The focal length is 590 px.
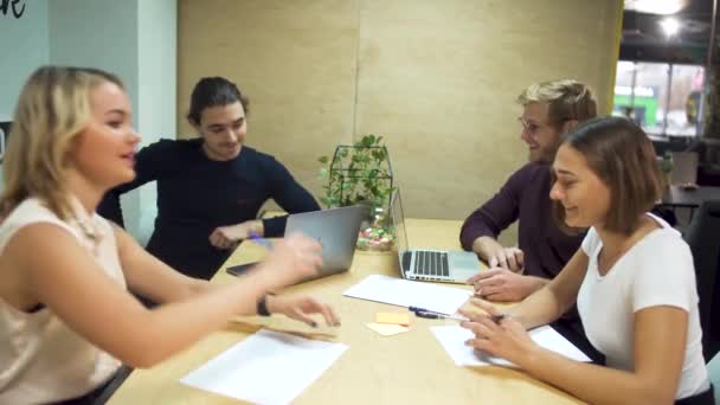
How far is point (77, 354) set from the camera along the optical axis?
3.65 ft

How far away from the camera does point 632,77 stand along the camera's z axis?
3879 millimetres

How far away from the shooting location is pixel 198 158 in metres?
2.36

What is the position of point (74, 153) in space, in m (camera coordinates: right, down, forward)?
(-0.51, -0.09, 1.06)

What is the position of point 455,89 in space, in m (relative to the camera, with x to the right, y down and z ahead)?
(0.54, -0.64, 3.35)

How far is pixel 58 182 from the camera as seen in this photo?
1.04 metres

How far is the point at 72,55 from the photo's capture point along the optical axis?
8.64 feet

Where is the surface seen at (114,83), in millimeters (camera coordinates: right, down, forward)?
(-475, -230, 1143)

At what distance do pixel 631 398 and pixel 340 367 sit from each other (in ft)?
1.76

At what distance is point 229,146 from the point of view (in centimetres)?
232

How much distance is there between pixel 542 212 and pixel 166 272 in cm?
133

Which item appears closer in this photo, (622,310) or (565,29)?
(622,310)

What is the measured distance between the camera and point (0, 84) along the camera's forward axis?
7.32 feet

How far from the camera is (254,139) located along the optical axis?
11.1ft

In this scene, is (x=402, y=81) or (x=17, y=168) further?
(x=402, y=81)

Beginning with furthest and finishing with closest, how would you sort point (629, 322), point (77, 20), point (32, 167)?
point (77, 20)
point (629, 322)
point (32, 167)

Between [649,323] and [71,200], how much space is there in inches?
42.3

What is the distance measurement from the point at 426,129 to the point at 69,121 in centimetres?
253

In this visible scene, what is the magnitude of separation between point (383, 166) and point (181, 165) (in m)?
1.21

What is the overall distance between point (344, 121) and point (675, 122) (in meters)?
2.94

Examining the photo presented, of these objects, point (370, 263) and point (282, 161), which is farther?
point (282, 161)

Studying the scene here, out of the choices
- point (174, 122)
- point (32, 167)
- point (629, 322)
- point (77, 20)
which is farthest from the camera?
point (174, 122)

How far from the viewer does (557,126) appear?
2.10 metres
